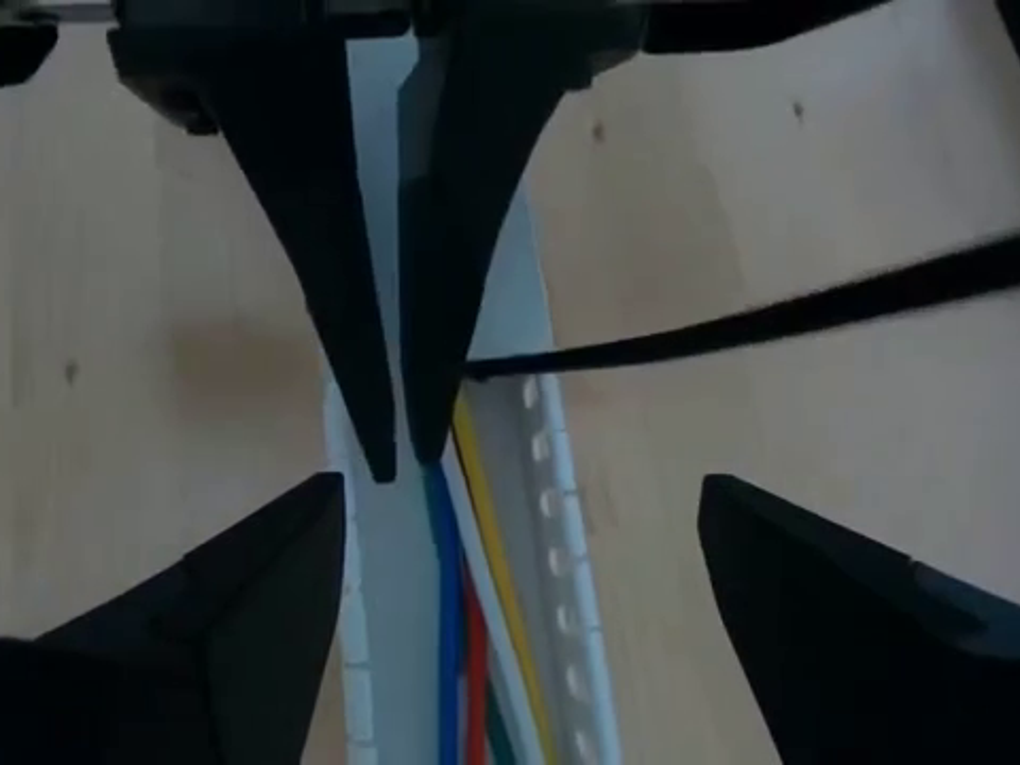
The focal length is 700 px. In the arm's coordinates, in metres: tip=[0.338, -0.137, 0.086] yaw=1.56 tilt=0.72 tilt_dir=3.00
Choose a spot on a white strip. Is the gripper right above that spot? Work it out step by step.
White strip: pixel (472, 542)
Where the gripper would land: (456, 560)
Error right in the image ≈ 0.004 m
Error up in the image ≈ 0.004 m
Image right, in the arm's axes = (cos(yaw), sin(yaw)) = (cos(1.56), sin(1.56)) = (0.011, 1.000)
Image up, in the arm's axes = (-sin(yaw), cos(yaw)) = (-1.000, 0.011)
Move = error right × image right + error up × image up = 0.004 × (0.011, 1.000) + 0.004 × (-1.000, 0.011) = (-0.004, 0.004) m
Target = tip + move = (0.338, -0.137) + (-0.004, 0.004) = (0.334, -0.133) m
Distance to move = √((-0.004)² + 0.004²) = 0.006 m
Lined up (within 0.02 m)? 0.006 < 0.02, so yes
